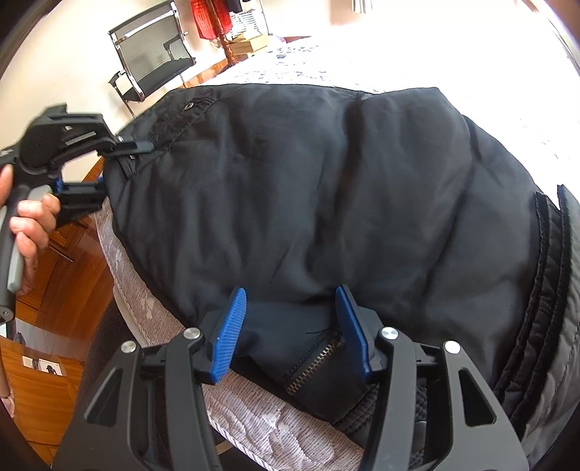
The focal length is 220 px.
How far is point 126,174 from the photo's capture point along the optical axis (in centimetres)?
16.1

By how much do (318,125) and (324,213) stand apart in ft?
0.221

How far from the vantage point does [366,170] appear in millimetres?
125

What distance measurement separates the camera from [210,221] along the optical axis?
0.138 metres

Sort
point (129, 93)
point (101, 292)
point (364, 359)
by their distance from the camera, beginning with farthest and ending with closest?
1. point (129, 93)
2. point (101, 292)
3. point (364, 359)

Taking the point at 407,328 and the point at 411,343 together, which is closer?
the point at 411,343

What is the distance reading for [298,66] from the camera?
13.01 inches

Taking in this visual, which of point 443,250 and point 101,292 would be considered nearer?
point 443,250

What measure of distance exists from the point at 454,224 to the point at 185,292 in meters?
0.176

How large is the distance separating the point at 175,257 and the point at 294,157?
10.1 centimetres

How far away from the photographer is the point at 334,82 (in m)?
0.271

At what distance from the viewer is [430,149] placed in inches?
4.65

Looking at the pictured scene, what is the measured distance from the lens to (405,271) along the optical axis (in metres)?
0.113

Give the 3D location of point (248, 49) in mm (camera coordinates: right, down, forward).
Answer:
(-374, -1679, 1411)

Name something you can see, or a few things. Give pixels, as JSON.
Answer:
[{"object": "mattress", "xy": [152, 319]}]

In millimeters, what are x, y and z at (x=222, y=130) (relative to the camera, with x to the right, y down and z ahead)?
(-55, -88, 161)

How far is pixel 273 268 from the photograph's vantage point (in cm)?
12.6

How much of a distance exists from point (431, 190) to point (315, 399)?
140mm
